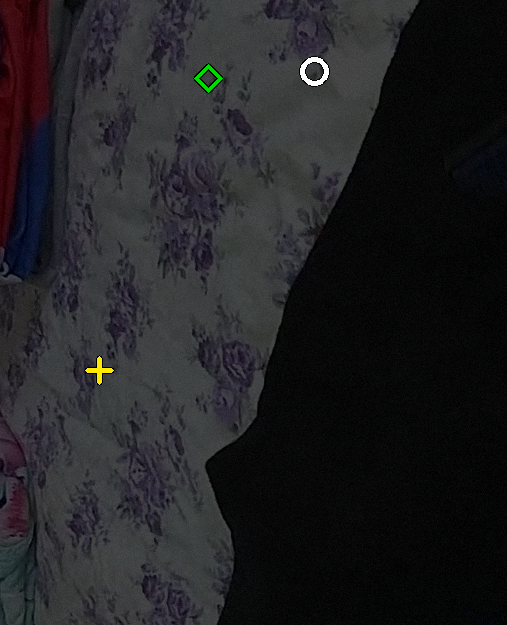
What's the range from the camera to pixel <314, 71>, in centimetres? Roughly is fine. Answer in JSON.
{"estimate_cm": 21}
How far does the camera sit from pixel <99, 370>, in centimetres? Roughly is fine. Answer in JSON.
{"estimate_cm": 37}
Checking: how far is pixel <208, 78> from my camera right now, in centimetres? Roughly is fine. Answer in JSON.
{"estimate_cm": 26}
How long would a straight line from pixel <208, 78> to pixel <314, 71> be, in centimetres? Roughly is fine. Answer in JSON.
{"estimate_cm": 7}
